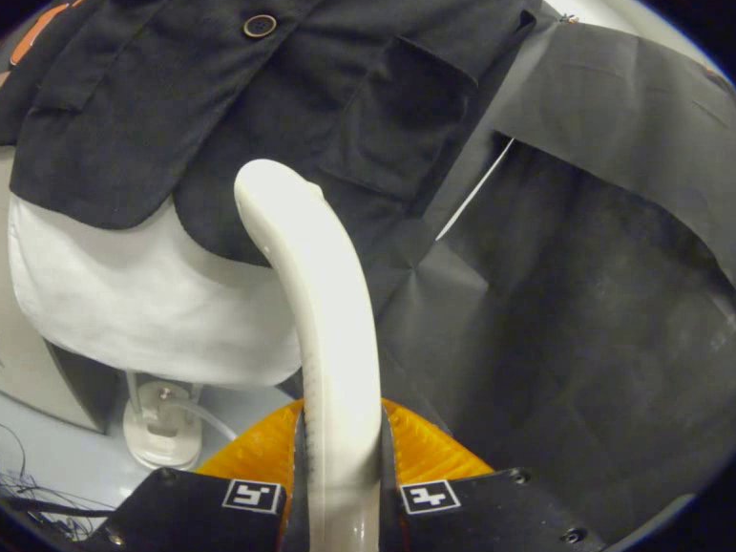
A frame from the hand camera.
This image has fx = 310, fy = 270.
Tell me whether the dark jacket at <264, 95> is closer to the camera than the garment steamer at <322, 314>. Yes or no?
No
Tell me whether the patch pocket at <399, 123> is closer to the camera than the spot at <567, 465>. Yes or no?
Yes
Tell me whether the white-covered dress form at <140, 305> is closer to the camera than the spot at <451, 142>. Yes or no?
Yes
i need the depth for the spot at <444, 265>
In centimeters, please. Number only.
88.2
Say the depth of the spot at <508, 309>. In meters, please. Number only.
0.705
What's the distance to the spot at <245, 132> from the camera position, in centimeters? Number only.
18.2
